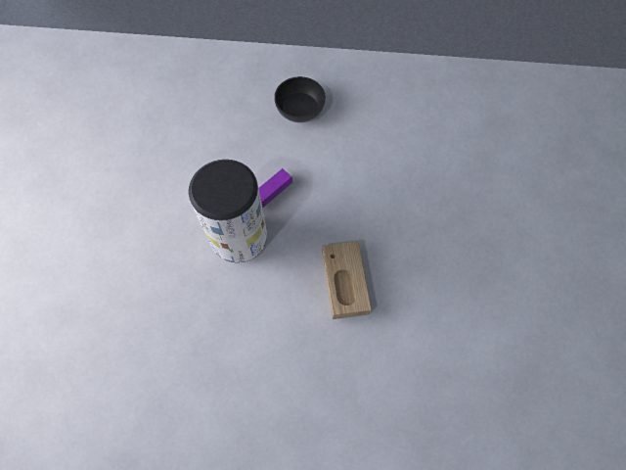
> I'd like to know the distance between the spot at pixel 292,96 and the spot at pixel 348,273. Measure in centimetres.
26 centimetres
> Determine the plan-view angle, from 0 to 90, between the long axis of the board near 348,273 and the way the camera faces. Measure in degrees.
9 deg
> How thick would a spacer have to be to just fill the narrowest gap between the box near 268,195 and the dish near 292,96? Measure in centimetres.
7 centimetres
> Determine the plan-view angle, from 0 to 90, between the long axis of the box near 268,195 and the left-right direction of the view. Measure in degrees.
45 deg
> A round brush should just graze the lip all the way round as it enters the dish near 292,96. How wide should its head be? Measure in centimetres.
6 centimetres
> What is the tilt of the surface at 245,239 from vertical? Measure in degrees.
0 deg
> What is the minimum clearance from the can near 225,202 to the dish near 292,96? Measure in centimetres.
13 centimetres
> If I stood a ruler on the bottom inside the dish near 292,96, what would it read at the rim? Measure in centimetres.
2 centimetres
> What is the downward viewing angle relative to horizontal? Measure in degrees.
67 deg
